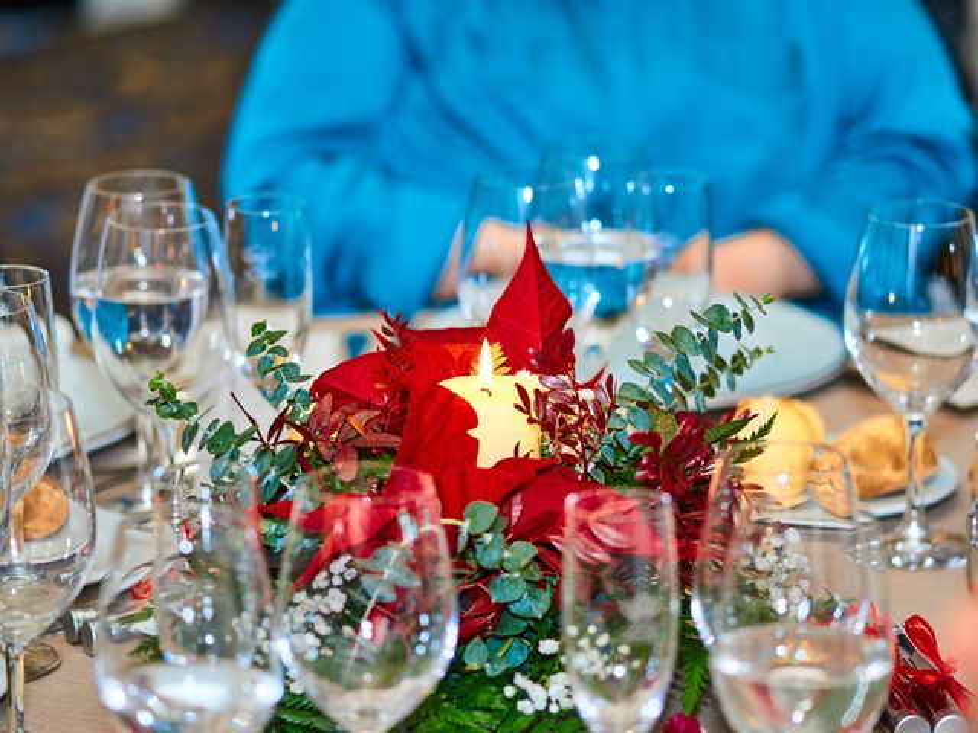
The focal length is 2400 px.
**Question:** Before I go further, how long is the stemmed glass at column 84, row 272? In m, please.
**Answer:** 0.24 m

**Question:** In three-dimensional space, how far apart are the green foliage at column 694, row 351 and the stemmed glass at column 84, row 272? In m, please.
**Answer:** 0.51 m

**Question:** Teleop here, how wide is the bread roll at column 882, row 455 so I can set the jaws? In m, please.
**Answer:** 0.07 m

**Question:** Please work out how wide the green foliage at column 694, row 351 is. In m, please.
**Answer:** 0.04 m

